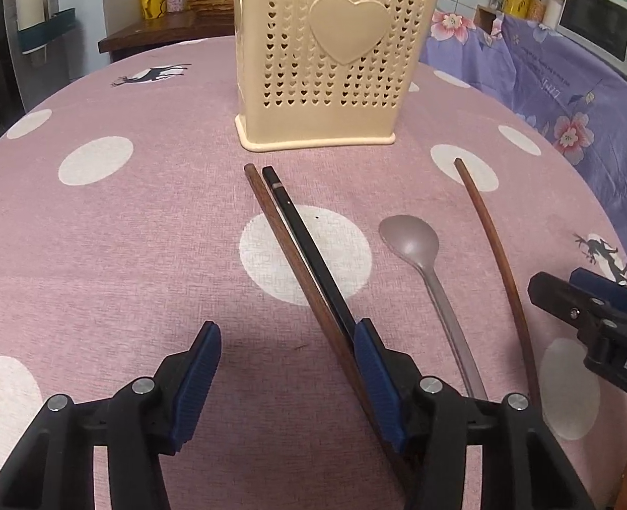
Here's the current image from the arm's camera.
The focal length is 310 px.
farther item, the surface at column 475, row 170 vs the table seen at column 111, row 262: The surface at column 475, row 170.
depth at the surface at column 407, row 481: 3.8 inches.
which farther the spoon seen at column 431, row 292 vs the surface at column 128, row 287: The spoon seen at column 431, row 292.
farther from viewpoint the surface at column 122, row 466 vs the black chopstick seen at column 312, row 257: The black chopstick seen at column 312, row 257.
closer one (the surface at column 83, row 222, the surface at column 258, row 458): The surface at column 258, row 458.
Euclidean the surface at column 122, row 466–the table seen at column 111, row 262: 5.0 inches.
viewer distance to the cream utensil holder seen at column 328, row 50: 6.6 inches.
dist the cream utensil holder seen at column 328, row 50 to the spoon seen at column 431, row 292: 6.3 inches.
